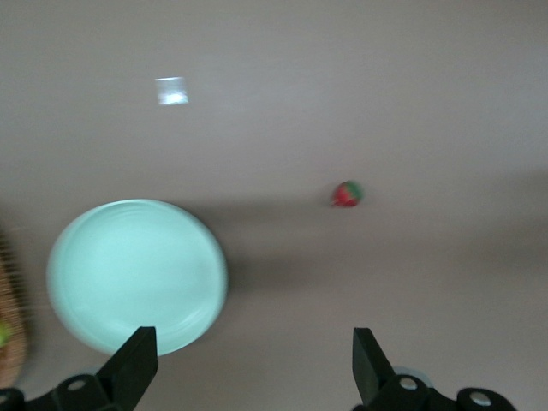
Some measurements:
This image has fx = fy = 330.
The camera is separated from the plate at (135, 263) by 40.7 centimeters.
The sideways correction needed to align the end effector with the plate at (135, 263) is 16.3 centimeters to the left.
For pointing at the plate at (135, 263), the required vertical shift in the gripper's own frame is down.
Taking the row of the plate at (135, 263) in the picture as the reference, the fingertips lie below it.
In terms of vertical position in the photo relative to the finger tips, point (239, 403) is further down.
